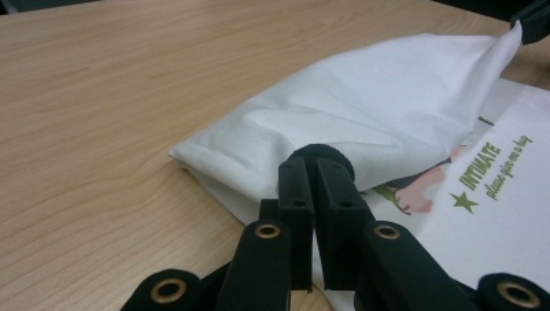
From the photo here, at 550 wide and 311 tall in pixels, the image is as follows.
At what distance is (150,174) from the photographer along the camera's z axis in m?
0.194

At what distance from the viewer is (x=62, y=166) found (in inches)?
7.69

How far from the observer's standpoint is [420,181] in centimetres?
19.9

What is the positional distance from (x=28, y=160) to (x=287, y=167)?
0.632 feet

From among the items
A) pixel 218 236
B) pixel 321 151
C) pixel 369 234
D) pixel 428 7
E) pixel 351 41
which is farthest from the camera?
pixel 428 7

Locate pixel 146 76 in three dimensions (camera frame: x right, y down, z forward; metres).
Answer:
(-0.123, -0.076, 0.286)

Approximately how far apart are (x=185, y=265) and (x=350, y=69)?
0.184 m

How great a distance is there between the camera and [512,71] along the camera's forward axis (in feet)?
1.122

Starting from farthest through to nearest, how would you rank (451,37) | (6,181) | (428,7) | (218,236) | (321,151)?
(428,7)
(451,37)
(6,181)
(218,236)
(321,151)

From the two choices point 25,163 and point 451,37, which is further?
point 451,37

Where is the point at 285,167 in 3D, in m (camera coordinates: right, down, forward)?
(0.004, 0.004, 0.100)

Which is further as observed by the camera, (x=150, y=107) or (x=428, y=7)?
(x=428, y=7)

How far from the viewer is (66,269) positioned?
146 mm

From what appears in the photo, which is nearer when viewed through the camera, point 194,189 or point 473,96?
point 194,189

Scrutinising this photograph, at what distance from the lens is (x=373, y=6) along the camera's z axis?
0.497 m

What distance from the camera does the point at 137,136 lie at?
221 mm

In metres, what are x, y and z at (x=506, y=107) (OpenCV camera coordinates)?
(0.221, -0.046, 0.278)

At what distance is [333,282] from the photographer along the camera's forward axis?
2.92 inches

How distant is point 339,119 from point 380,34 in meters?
0.284

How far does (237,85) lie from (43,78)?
17.5 centimetres

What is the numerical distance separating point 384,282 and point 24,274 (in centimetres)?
16.9

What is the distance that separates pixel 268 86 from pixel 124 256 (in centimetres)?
18.9

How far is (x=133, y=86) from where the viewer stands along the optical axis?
0.886 feet
